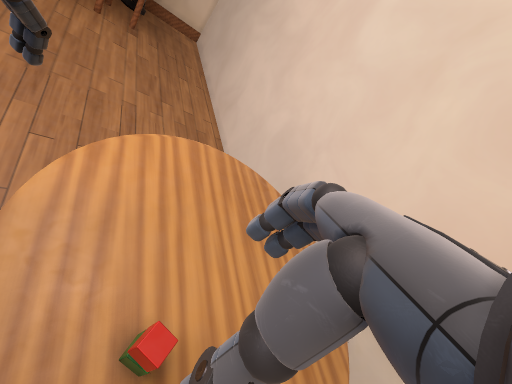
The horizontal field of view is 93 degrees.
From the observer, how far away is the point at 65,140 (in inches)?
46.02

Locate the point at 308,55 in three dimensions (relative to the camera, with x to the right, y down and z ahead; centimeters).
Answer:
(32.3, -84.0, 148.6)

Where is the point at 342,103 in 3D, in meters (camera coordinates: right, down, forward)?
(0.442, -0.452, 1.232)

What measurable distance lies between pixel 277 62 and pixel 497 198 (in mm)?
1466

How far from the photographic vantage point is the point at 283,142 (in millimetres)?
1499

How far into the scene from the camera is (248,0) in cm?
221.3

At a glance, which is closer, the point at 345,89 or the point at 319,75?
the point at 345,89

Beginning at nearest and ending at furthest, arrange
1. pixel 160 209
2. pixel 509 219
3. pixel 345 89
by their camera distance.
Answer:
1. pixel 160 209
2. pixel 509 219
3. pixel 345 89

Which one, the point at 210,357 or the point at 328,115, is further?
the point at 328,115

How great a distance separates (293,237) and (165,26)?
333.4 cm

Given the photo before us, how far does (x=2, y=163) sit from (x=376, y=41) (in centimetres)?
169.9

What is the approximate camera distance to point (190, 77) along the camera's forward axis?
2386mm

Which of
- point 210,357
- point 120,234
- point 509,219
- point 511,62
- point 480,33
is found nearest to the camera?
point 210,357

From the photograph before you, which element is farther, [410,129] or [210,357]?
[410,129]

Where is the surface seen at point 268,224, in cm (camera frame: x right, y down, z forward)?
(0.9, 2.2, 16.7)

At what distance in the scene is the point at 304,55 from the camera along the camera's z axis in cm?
151.3

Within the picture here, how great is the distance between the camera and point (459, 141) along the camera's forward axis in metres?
0.84

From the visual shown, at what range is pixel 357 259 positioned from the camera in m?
0.07

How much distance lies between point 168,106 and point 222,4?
162.4 cm

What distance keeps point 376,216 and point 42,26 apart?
0.36 m

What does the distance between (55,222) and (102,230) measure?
71 millimetres

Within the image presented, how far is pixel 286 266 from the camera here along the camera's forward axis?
79 mm

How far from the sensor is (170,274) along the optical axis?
1.598 feet
